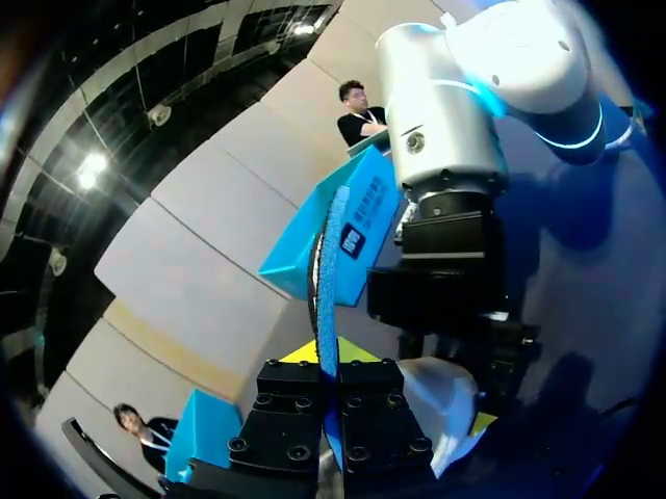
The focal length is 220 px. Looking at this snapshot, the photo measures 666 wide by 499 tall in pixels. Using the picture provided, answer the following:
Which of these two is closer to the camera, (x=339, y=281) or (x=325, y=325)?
(x=325, y=325)

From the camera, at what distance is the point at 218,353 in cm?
147.2

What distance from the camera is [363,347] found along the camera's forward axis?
0.325 m

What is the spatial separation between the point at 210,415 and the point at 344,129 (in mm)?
1893

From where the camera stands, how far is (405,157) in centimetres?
14.0

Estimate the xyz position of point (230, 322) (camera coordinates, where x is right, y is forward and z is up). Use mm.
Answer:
(-812, 1584, -550)

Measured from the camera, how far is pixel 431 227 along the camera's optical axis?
13.6 cm

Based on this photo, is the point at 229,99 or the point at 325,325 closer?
the point at 325,325

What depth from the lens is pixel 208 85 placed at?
390.6 centimetres

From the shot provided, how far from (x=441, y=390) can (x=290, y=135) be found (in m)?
2.536

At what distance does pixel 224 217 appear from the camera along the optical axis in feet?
5.545

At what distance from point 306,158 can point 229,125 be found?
3.042 feet

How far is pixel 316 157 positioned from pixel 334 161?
240 millimetres

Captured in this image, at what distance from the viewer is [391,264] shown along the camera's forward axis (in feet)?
1.318

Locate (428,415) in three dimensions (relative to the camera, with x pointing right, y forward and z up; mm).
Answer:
(60, 100, -100)

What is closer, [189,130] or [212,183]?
[212,183]

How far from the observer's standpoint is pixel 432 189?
137mm

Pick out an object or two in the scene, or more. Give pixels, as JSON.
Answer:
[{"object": "blue insole", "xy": [330, 260]}]
